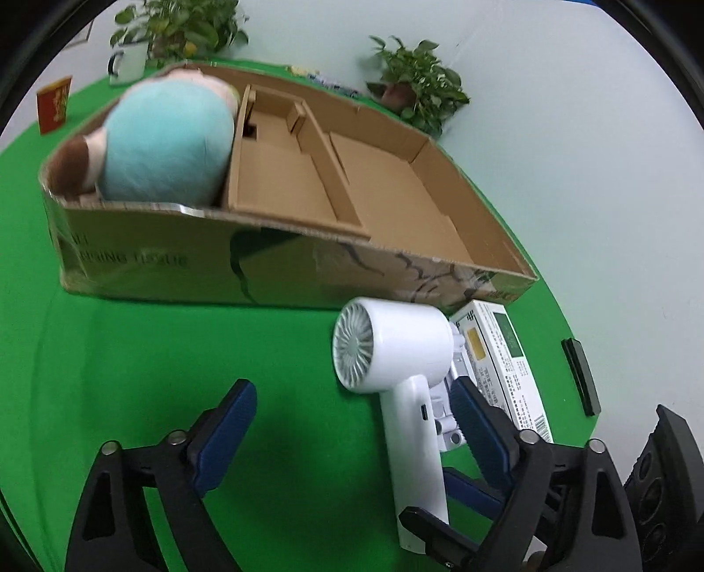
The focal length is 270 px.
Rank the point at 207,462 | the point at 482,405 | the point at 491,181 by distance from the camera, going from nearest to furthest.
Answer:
the point at 207,462
the point at 482,405
the point at 491,181

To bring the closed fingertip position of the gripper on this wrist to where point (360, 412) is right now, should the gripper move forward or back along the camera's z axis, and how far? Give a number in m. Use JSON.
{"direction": "forward", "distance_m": 0.033}

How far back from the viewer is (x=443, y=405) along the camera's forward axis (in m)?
0.174

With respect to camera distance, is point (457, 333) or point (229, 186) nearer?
point (229, 186)

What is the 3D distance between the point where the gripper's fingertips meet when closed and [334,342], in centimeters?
4.6

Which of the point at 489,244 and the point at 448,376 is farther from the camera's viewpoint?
the point at 489,244

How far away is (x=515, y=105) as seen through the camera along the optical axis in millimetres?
586

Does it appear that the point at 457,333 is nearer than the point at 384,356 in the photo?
No

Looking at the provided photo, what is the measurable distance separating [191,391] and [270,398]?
1.80 inches

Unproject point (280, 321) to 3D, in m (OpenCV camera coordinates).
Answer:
(-0.047, 0.010, 0.174)

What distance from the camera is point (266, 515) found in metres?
0.104

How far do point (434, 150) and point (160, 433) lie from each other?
52.9cm

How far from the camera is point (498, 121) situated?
25.92 inches

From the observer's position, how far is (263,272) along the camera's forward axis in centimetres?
14.4

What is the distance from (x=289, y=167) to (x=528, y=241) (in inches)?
27.71

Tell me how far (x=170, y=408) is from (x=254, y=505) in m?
0.066

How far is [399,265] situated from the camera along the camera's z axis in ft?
0.546

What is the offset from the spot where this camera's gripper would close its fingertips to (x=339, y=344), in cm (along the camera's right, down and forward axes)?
(-0.8, -1.1, 3.7)

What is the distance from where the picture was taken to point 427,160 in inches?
17.11

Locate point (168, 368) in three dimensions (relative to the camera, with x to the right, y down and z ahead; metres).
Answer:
(-0.102, 0.034, 0.123)

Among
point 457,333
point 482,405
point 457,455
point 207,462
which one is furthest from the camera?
point 457,333

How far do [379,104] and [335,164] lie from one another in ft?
3.369

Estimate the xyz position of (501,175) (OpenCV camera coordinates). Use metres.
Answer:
(0.466, -0.408, 0.688)

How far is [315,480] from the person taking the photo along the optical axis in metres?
0.127

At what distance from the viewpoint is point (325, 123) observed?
0.371 metres

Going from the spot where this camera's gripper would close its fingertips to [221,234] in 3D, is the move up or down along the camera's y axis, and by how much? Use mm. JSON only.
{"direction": "up", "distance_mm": 68}

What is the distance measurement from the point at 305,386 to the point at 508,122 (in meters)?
0.965
